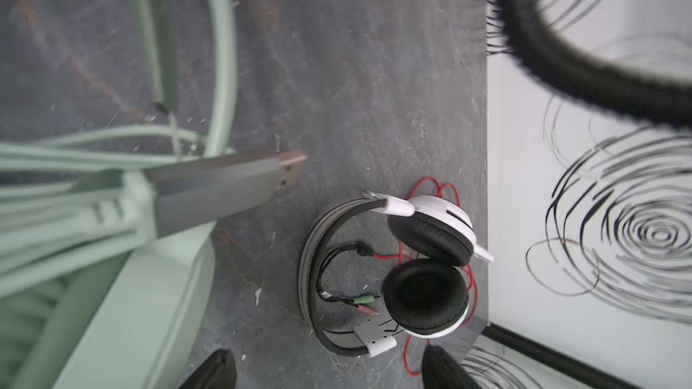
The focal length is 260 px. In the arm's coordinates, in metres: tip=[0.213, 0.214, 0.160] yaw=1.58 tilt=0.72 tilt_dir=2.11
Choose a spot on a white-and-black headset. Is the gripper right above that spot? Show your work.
White-and-black headset: pixel (424, 287)
Going straight down, the gripper lands at: (213, 258)
Error right in the image: about 0.232 m
Error up in the image: about -0.066 m
Image right, in the arm's axes = (cos(yaw), sin(yaw)) = (cos(1.58), sin(1.58)) = (-0.009, 1.000)
Image up, in the arm's axes = (-sin(yaw), cos(yaw)) = (-1.000, -0.009)
Move = error right * image right + error up * image up = 0.232 * (-0.009, 1.000) + (-0.066) * (-1.000, -0.009) = (0.064, 0.233) m
Goal = tip + move = (0.213, 0.214) + (0.064, 0.233) = (0.277, 0.447) m
Length of the move = sqrt(0.064^2 + 0.233^2) = 0.242 m
Lined up (within 0.02 m)? 0.242 >= 0.02, so no
